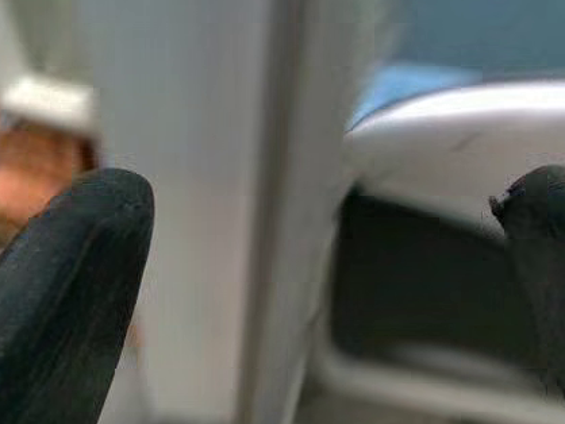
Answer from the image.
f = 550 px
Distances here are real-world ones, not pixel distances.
the spot at (52, 135) to the spot at (537, 278) dist:
931 millimetres
the spot at (537, 278) camera range:
89 millimetres
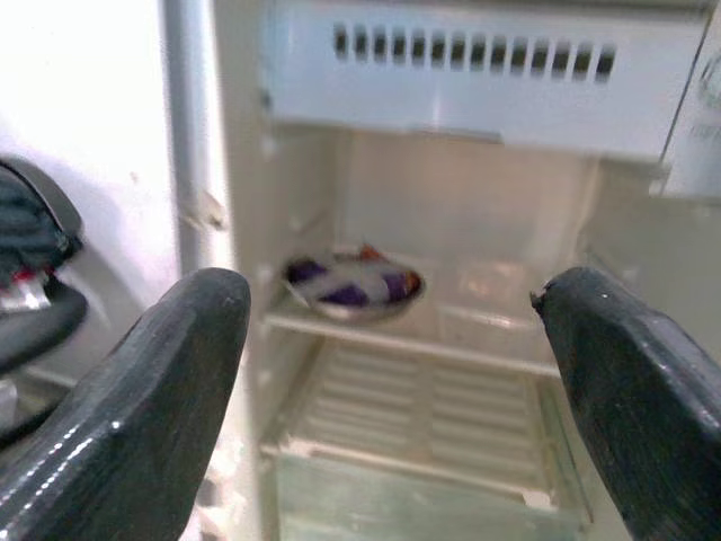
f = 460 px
the spot at (292, 358) to the spot at (62, 157) dist:
680 millimetres
the spot at (358, 365) camera range:
668 millimetres
